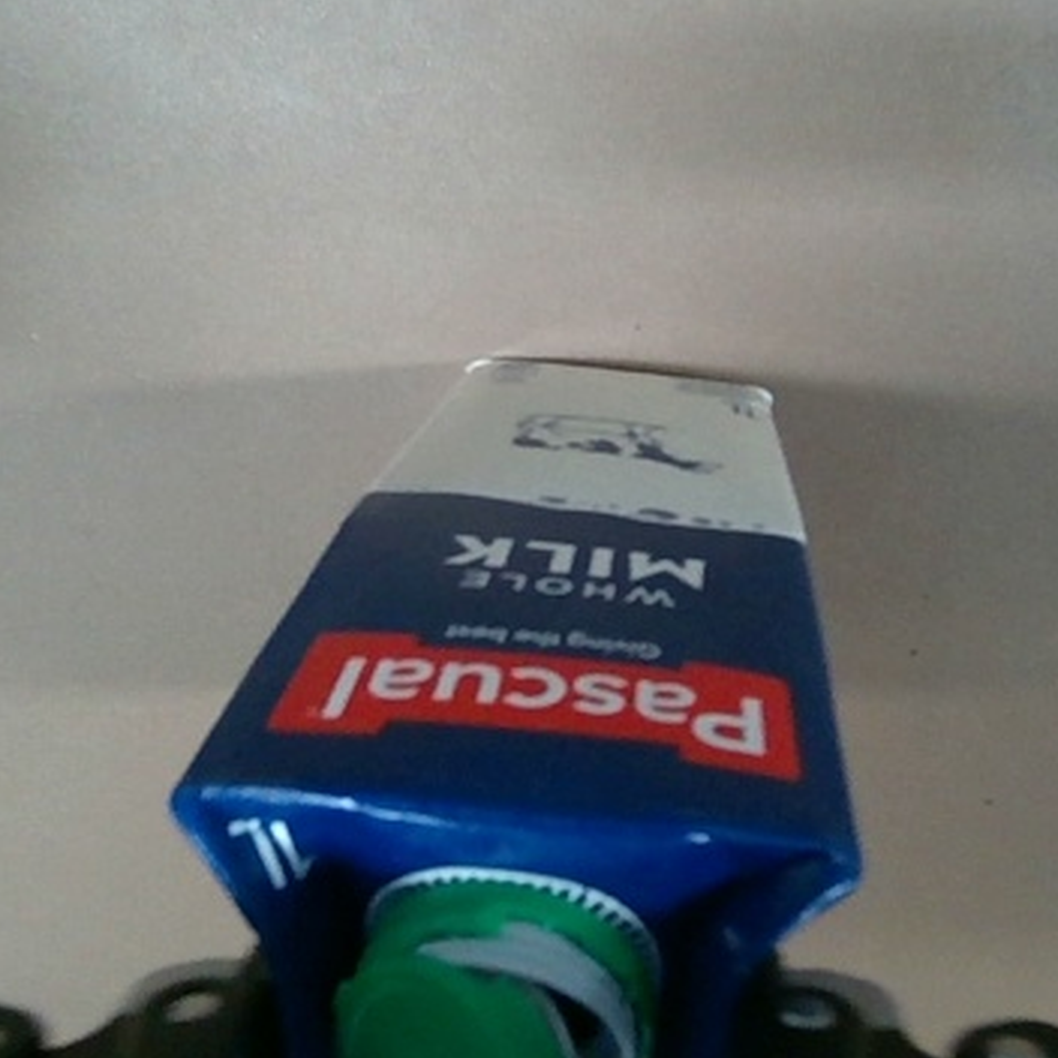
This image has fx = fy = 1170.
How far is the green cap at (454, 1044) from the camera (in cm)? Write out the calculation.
True span ≈ 3.0 cm
Edges: (338, 1044), (644, 1044)
Span in pixels = 644 − 338 = 306 px
Distance from the camera = focal length × true span ÷ span in pixels = 1170 × 3.0 ÷ 306 = 11.5 cm
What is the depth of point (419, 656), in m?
0.136
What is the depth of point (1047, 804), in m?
0.325
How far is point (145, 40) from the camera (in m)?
0.266
